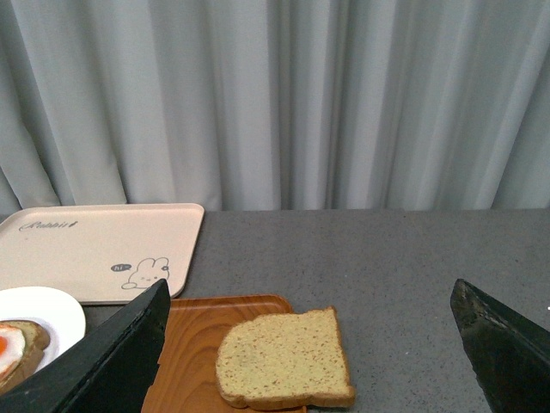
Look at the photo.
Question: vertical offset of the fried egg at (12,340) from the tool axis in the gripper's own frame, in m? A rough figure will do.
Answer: 0.25 metres down

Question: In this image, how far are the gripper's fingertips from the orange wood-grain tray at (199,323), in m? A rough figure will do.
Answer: 0.39 metres

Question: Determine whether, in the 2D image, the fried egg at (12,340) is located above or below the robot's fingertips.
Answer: below

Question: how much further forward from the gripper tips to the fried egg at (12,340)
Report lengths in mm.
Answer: 179 millimetres

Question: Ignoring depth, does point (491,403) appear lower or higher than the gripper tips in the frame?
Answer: lower

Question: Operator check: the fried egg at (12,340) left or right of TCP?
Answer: left

